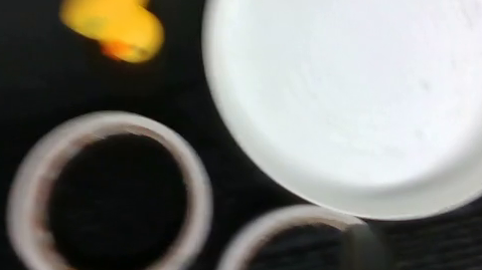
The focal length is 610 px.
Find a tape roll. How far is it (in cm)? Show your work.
Location: (26, 218)
Edge pixels: (8, 207), (211, 207)
Size in the image = 211 - 8 = 203 px
Physical size ≈ 10.9 cm
Distance from the camera = focal length * physical size / size in the image = 610 * 10.9 / 203 = 32.8 cm
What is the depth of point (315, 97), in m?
0.347
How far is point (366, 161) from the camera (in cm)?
34.2
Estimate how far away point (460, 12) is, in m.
0.364
